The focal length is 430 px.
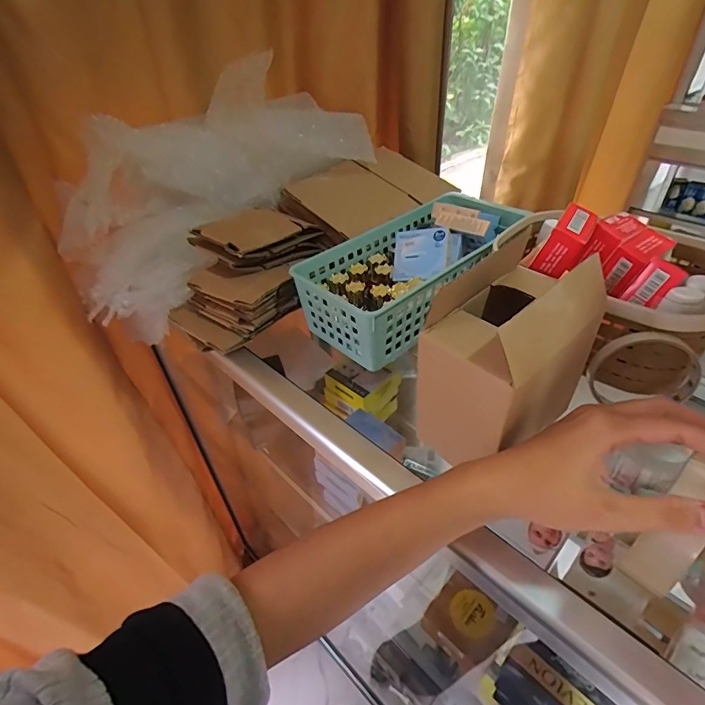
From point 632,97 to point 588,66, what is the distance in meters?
0.33

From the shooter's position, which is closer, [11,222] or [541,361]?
[541,361]

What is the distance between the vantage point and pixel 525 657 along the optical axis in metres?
0.36

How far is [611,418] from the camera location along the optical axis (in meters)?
0.25

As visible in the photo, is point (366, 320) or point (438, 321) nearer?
point (438, 321)

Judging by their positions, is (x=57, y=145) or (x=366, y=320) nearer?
(x=366, y=320)

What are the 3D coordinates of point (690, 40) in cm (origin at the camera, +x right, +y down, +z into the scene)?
(94.9, -87.5, 120.9)

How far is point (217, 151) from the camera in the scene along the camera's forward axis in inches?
22.95

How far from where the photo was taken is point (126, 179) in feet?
1.89

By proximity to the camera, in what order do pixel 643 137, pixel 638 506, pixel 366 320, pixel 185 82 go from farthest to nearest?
pixel 643 137
pixel 185 82
pixel 366 320
pixel 638 506

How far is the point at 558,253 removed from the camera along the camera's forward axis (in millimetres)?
408

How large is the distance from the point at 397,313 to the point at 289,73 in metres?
0.51

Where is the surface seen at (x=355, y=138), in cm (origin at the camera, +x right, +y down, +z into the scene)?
(0.4, -31.2, 62.6)

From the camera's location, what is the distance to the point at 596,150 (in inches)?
48.00

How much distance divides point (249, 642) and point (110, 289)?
44.1cm

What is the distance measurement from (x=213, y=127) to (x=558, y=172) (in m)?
0.85

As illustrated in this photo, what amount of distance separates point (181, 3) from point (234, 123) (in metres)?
0.15

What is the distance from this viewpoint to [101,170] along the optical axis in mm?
540

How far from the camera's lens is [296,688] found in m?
1.07

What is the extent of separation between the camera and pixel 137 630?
269 millimetres

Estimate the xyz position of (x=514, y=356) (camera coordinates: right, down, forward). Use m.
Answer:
(0.100, 0.002, 0.266)

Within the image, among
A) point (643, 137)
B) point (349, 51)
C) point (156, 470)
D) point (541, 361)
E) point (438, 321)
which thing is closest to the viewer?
point (541, 361)

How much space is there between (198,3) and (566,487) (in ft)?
2.22
